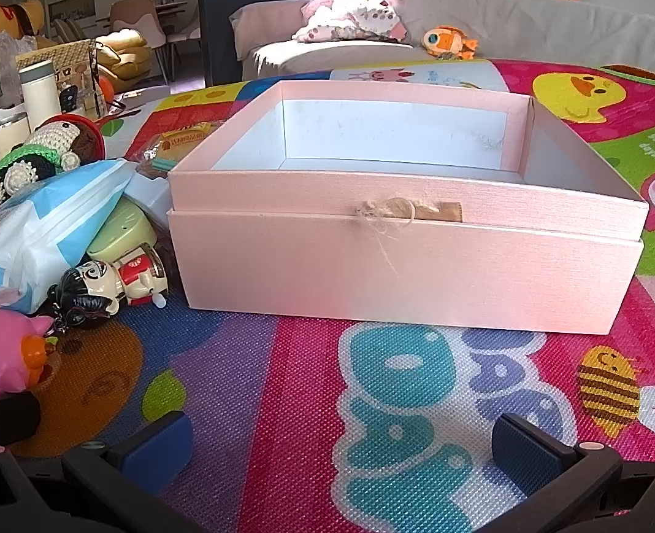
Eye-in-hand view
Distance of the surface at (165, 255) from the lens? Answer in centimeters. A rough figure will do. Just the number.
22
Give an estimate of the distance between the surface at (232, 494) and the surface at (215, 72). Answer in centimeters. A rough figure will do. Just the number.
246
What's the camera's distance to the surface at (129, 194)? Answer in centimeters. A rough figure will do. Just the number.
23
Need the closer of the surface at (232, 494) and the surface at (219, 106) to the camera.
surface at (232, 494)
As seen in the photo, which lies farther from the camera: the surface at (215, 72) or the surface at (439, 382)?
surface at (215, 72)
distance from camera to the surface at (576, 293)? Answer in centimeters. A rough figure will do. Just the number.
17
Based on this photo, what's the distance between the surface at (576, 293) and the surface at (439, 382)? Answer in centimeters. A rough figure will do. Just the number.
7
